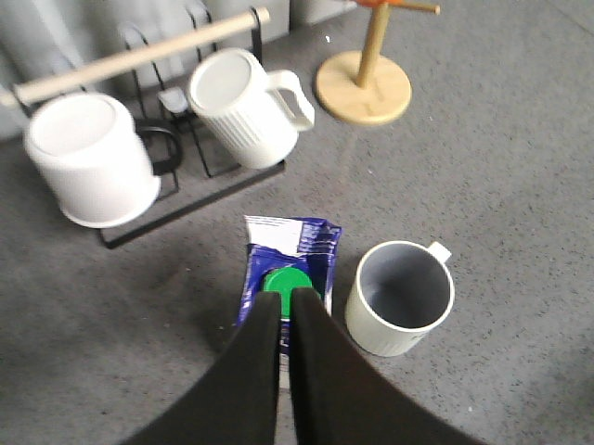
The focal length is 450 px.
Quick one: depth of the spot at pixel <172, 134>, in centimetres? The camera is 41.9 cm from the spot at pixel <172, 134>.
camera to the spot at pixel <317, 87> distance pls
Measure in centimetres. Looks like 64.0 cm.
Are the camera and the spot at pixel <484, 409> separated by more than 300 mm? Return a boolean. true
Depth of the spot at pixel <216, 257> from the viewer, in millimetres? That's 507 mm.
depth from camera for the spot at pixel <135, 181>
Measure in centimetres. 41.9 cm, roughly.
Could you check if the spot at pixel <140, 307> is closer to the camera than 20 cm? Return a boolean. false
